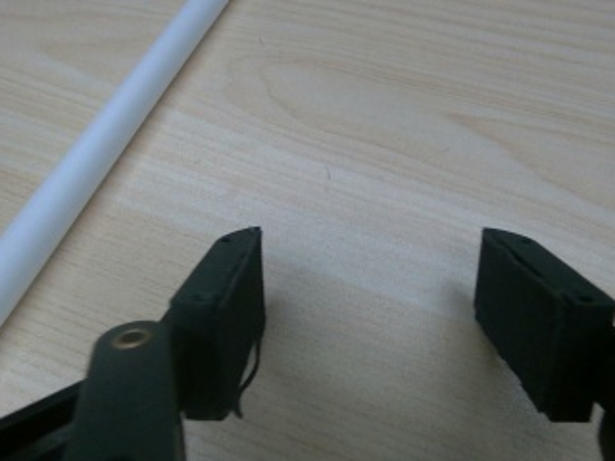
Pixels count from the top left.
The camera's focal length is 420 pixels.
I'm trying to figure out if the rod near (x=72, y=181) or the surface at (x=414, y=52) is closer to the camera. Which?
=> Closer: the rod near (x=72, y=181)
Work out how far the surface at (x=560, y=281) is from the camera's viewpoint.
=> Approximately 6.7 centimeters.
how far away is the surface at (x=308, y=260) from the camera in this shot
=> 11.8 centimeters or so.
Work out how far the rod near (x=72, y=181) is from the surface at (x=473, y=73).
=> Around 14.1 centimeters, point to point.
Looking at this photo, what's the depth of the surface at (x=20, y=189)?
=> About 13.6 centimeters.
From the camera, how far is the surface at (x=266, y=390)?
=> It's about 10.1 centimeters away.
how far away is the surface at (x=198, y=50) from the camera in this shot
=> About 16.4 centimeters.
Estimate the camera's range to the surface at (x=473, y=73).
=> Depth: 15.0 centimeters.
